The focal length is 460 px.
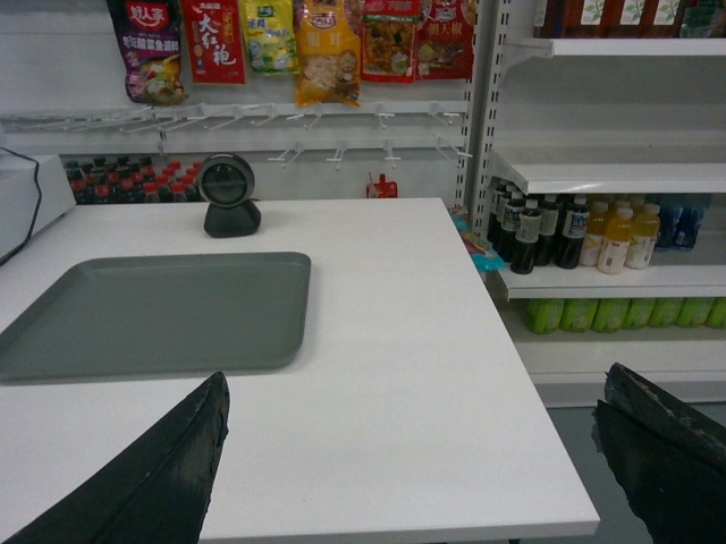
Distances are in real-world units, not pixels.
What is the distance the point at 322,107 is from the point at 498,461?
1118mm

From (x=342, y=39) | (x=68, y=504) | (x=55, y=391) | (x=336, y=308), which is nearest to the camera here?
(x=68, y=504)

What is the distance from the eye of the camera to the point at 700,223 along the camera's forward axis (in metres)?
1.367

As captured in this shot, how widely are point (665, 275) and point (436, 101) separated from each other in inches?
32.02

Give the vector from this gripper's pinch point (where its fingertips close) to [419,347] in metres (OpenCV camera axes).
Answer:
(0.046, 0.054, 0.419)

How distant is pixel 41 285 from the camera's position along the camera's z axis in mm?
648

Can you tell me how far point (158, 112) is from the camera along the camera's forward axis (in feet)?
4.138

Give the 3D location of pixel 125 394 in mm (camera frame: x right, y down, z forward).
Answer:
(-248, 116, 456)

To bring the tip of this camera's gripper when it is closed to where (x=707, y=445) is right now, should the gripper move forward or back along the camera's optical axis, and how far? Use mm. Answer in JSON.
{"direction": "back", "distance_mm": 25}

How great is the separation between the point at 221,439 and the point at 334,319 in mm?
472

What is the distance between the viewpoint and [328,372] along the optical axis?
0.483 meters

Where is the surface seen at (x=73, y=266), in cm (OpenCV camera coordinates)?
(-42.8, -1.9, 65.0)

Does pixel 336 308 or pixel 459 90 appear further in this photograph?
pixel 459 90

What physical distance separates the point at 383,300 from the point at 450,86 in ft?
2.997

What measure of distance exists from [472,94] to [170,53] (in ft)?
2.682

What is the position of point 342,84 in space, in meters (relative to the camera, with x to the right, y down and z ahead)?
(-0.077, -0.524, 1.212)

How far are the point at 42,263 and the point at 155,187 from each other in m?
0.474

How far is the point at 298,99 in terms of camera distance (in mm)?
1256

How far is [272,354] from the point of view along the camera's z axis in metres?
0.505

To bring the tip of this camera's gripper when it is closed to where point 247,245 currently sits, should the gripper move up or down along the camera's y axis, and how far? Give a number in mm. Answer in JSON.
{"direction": "up", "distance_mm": 81}

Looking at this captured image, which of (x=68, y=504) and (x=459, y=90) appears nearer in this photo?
(x=68, y=504)

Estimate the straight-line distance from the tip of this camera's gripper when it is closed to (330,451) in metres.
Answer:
0.325

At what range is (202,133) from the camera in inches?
51.45

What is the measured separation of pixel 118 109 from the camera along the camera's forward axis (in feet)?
4.143

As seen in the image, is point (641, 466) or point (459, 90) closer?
point (641, 466)

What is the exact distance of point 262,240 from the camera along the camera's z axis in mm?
767

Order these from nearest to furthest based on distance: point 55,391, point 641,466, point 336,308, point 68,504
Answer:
point 68,504
point 641,466
point 55,391
point 336,308
